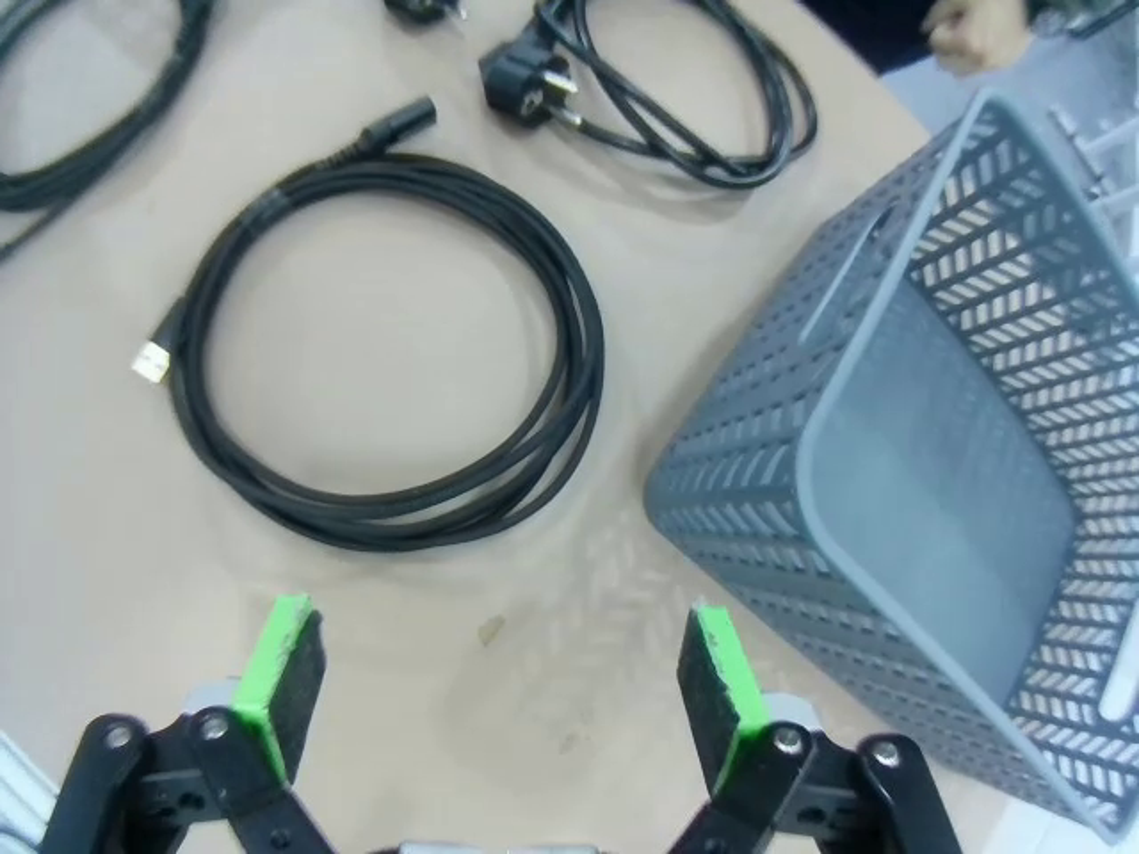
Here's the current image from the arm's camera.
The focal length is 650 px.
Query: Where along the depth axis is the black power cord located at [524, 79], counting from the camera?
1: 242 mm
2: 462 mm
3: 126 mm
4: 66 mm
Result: 1
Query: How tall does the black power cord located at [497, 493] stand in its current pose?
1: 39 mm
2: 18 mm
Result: 2
